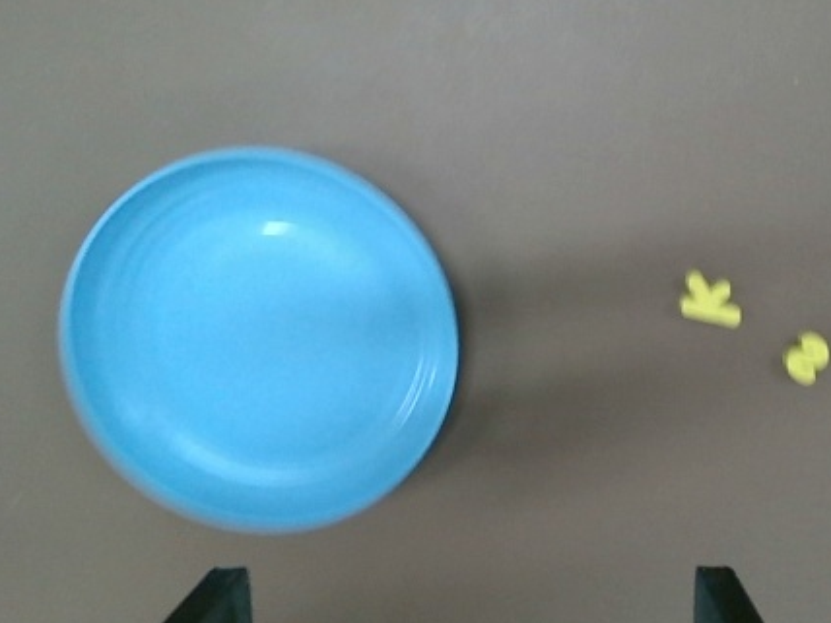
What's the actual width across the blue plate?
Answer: Approximately 7.8 inches.
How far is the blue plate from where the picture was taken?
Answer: Approximately 15.6 inches.
